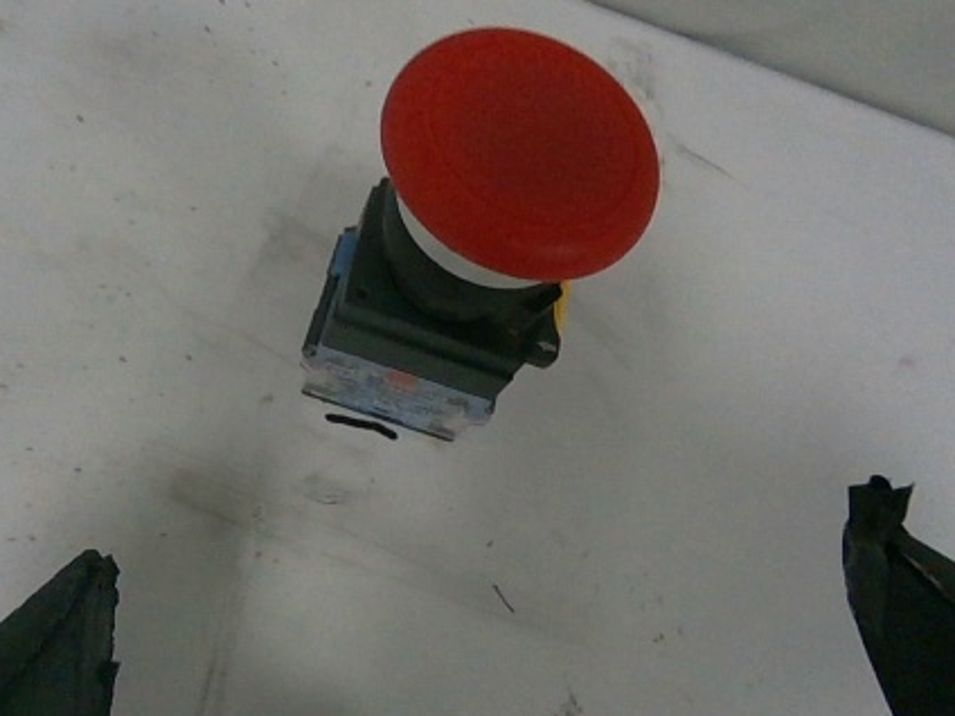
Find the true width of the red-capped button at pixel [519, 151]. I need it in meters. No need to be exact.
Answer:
0.04 meters.
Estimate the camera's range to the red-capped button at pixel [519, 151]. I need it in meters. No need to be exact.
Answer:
0.11 meters.
